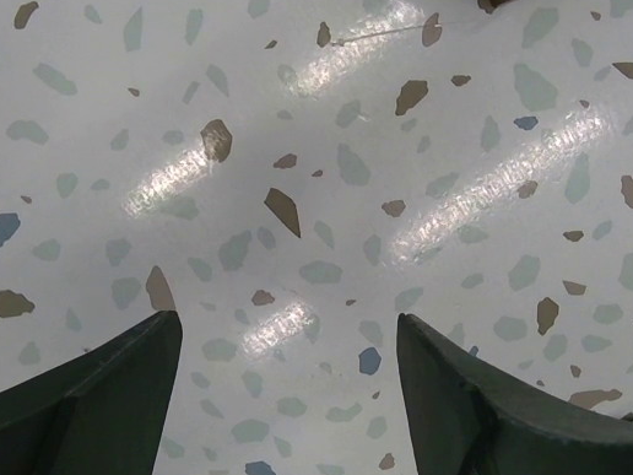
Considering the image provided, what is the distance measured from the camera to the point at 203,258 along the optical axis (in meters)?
0.233

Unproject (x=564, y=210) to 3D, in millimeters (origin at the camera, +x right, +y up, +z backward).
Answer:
(124, 13, -237)

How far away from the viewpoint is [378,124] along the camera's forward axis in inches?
8.76

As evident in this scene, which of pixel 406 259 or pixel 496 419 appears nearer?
pixel 496 419

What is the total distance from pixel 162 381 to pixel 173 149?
0.405 feet

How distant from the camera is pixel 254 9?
208 millimetres

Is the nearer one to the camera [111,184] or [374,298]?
[111,184]

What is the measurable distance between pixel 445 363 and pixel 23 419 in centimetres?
7.6

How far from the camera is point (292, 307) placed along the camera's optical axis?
242mm

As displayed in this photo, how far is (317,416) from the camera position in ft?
0.844

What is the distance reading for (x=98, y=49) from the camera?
20.8 cm

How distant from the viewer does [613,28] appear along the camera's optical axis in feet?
0.715

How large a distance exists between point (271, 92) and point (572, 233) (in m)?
0.164

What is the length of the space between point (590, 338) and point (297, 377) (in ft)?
0.520

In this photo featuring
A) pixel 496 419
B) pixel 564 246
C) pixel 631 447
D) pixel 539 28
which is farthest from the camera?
pixel 564 246

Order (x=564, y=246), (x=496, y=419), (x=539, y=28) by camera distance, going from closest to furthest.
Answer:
1. (x=496, y=419)
2. (x=539, y=28)
3. (x=564, y=246)

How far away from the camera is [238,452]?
26.0 centimetres

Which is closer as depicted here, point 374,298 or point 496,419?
point 496,419

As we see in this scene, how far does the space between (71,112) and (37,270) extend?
7.9 cm

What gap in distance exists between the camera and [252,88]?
8.50 inches

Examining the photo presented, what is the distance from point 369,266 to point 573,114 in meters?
0.121

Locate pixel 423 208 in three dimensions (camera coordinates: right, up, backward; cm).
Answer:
(5.2, 1.4, -23.3)

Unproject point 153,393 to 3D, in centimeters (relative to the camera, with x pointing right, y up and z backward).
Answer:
(-4.2, -4.0, -12.2)
